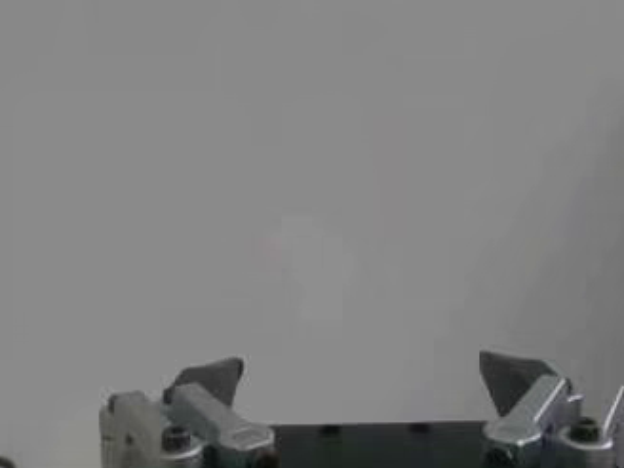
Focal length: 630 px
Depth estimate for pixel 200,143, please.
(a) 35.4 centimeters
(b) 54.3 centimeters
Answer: b
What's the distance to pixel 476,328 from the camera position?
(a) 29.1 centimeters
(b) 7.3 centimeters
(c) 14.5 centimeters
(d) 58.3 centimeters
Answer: d
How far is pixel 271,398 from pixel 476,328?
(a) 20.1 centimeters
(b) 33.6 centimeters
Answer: a
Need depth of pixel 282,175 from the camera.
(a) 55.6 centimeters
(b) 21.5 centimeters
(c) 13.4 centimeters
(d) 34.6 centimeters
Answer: a
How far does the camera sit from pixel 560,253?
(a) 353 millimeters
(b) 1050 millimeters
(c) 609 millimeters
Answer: c
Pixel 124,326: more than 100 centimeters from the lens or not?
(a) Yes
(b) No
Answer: b
